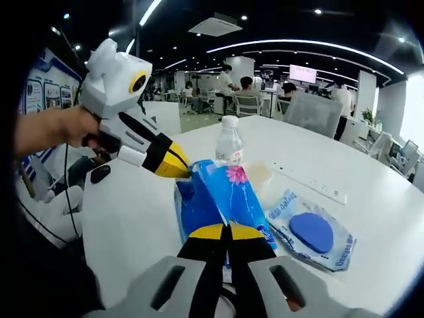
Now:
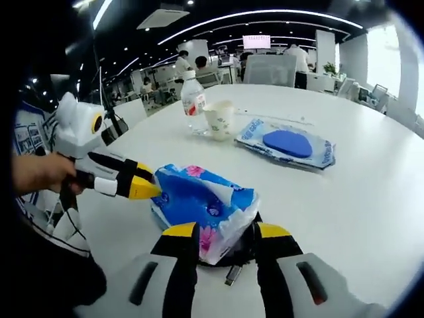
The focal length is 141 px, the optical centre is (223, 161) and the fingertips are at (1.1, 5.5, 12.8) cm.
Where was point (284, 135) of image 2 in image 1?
[312, 220]
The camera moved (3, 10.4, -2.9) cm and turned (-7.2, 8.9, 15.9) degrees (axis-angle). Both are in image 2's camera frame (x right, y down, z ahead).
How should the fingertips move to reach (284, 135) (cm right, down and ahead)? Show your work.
Match in image 1: (312, 220)
Lens distortion: too large to triangulate
Depth by eye: about 29.8 cm
Right of the camera: about 14.1 cm
Down from the camera: about -6.0 cm
From the fingertips = (right, down, depth) - fingertips = (14.1, -6.0, 29.8) - (1.1, 5.5, 12.8) = (13.0, -11.5, 17.0) cm
Would the fingertips close on that exact spot? no
